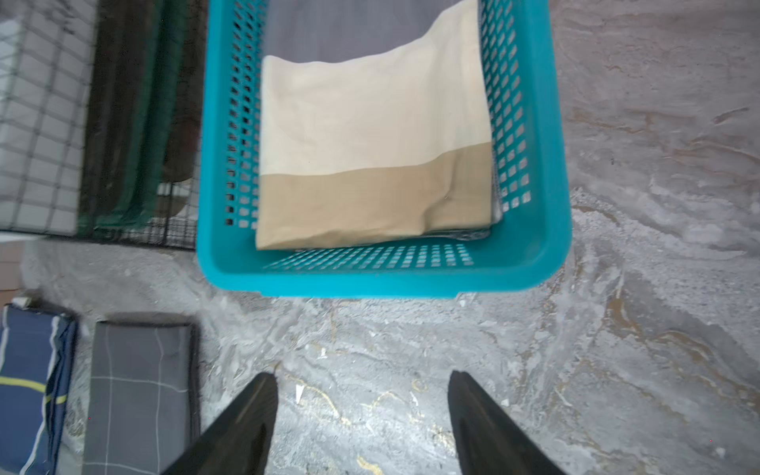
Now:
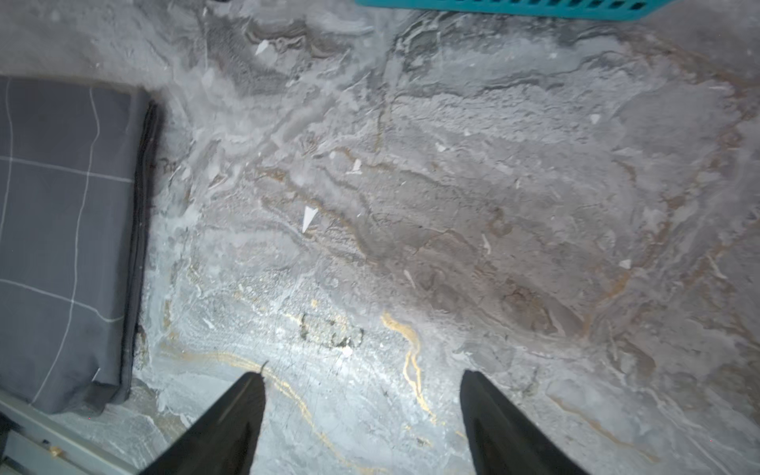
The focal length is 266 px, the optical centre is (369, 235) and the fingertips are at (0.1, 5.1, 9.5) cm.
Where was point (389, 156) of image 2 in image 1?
[342, 343]
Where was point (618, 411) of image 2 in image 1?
out of view
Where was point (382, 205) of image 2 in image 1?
[344, 378]
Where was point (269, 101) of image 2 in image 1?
[263, 314]
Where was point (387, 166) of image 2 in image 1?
[342, 351]
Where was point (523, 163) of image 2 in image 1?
[425, 339]
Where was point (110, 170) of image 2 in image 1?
[173, 382]
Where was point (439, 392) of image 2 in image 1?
out of view
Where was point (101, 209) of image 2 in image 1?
[170, 409]
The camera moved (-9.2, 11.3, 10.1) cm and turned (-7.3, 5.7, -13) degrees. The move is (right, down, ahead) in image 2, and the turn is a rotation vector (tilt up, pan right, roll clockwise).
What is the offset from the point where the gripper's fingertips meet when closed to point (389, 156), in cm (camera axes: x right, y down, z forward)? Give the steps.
Same point in image 1: (342, 343)
Lens distortion: small, but non-square pixels can throw off triangulation
Depth by eye ≈ 19.1 cm
Right of the camera ≈ 1.4 cm
Down from the camera ≈ -5.3 cm
From the fingertips = (right, down, depth) − fingertips = (1.4, -5.3, 19.1) − (0.1, 5.1, 9.5) = (1.3, -10.4, 9.6) cm
Between the fingers? no
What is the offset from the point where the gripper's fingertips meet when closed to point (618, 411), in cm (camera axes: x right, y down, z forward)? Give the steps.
Same point in image 1: out of view, so can't triangulate
Depth by eye ≈ 16.0 cm
Right of the camera ≈ 15.0 cm
Down from the camera ≈ 9.9 cm
From the fingertips = (right, down, depth) − fingertips = (15.0, 9.9, 16.0) − (0.1, 5.1, 9.5) = (14.9, 4.8, 6.5) cm
Between the fingers? no
